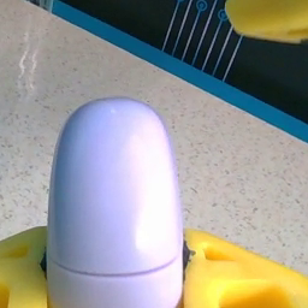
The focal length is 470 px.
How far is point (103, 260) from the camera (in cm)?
6.0
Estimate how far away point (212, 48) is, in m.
0.720
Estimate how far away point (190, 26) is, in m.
0.728
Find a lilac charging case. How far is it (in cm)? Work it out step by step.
Location: (112, 219)
Edges: (47, 237), (183, 237)
Apparent size = 183 - 47 = 136 px
Actual size: about 1.9 cm
Depth = focal length * actual size / apparent size = 470 * 1.9 / 136 = 6.6 cm
